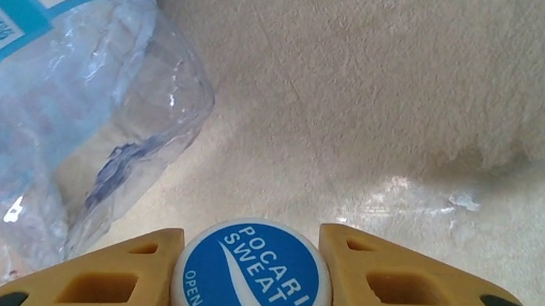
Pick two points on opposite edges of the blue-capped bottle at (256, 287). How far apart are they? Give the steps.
True size ≈ 2.7 cm
Edges: (171, 287), (330, 287)
Apparent size = 330 - 171 = 159 px
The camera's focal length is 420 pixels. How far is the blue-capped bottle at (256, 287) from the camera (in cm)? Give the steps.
Distance = focal length * true size / apparent size = 420 * 2.7 / 159 = 7.1 cm
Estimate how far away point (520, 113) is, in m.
0.08
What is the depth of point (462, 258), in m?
0.10
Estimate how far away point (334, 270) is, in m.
0.07
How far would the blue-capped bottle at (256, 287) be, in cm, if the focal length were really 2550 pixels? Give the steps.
Distance = focal length * true size / apparent size = 2550 * 2.7 / 159 = 43.3 cm
